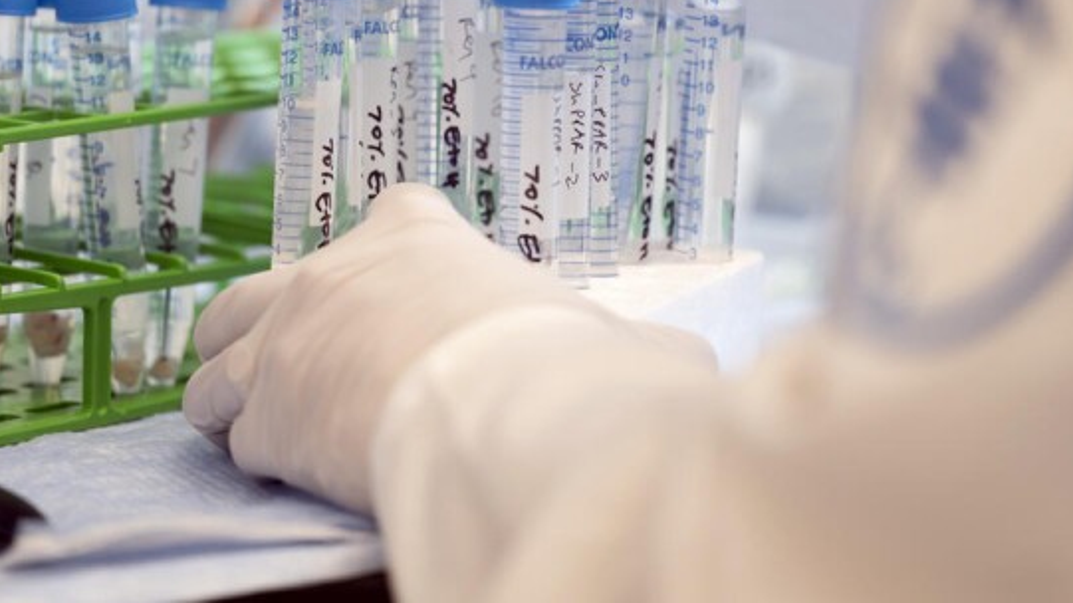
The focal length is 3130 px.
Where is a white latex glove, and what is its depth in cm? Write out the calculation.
Location: (361, 340)
Opposite edges: (187, 415), (536, 268)
Apparent size = sqrt((536 - 187)^2 + (415 - 268)^2) = 379 px
Physical size ≈ 9.3 cm
Depth = focal length * physical size / apparent size = 3130 * 9.3 / 379 = 76.8 cm
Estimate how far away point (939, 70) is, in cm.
61.0
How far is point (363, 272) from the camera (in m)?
0.776
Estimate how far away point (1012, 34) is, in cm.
60.5
